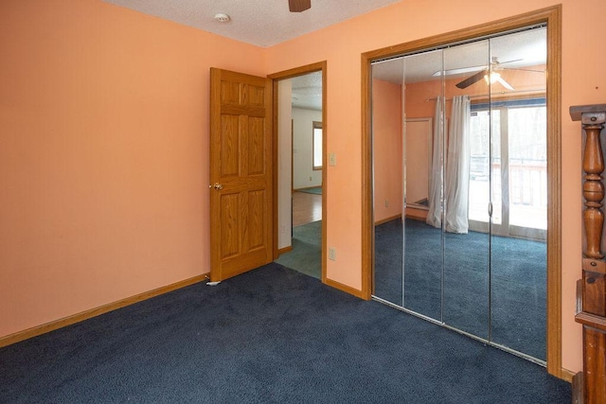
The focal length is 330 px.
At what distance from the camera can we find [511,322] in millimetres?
2291

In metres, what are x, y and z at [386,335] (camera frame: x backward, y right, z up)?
(-2.39, 0.60, -0.96)

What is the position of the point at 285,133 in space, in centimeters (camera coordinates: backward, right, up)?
(-412, -22, 85)

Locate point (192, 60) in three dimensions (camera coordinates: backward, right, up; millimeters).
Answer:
(-3178, -1057, 1361)

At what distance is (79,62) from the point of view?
2.52 meters

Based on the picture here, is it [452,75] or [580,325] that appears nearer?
[580,325]

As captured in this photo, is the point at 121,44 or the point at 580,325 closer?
the point at 580,325

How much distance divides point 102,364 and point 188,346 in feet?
1.68

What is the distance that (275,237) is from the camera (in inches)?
157

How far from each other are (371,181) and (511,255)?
121 cm

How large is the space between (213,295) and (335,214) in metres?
1.37

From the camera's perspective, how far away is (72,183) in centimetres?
254

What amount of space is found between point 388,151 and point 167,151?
2.01m

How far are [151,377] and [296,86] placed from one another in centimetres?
548

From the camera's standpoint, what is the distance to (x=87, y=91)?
2568 mm

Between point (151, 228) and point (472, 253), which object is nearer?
point (472, 253)

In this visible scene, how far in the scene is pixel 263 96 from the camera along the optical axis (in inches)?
143

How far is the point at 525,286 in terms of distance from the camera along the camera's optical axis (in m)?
2.18

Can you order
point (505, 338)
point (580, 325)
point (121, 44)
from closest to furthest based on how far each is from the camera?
point (580, 325)
point (505, 338)
point (121, 44)

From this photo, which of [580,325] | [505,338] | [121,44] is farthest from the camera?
[121,44]

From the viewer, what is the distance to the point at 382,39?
270 cm

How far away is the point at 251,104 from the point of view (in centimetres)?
350

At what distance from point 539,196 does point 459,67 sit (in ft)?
3.41
